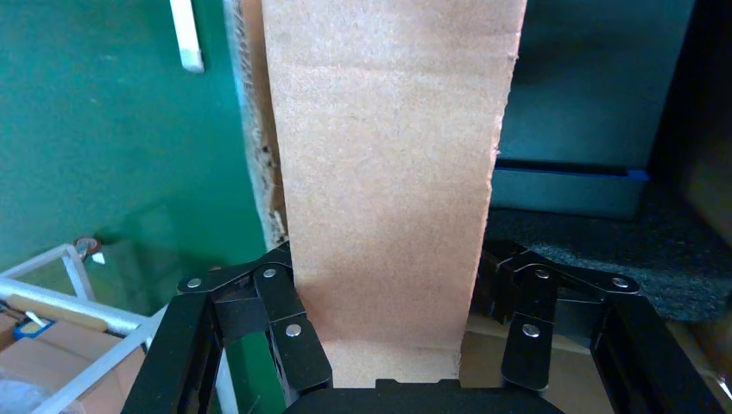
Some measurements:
Is distance camera to the surface at (90, 381) smaller than 53 inches? Reply YES or NO. YES.
Is distance camera to the surface at (197, 265) smaller than 28 inches? Reply YES or NO. NO.
Is distance camera to the surface at (74, 289) smaller than 120 inches? Reply YES or NO. YES.
Is distance camera to the surface at (84, 382) smaller than 70 inches? Reply YES or NO. YES.
Is distance camera to the surface at (74, 358) smaller than 20 inches? Reply YES or NO. NO.
Is distance camera to the surface at (533, 180) smaller than 6 inches? Reply YES or NO. NO.
Estimate how far from the lens the surface at (502, 199) is. Use inches. 12.3 inches.
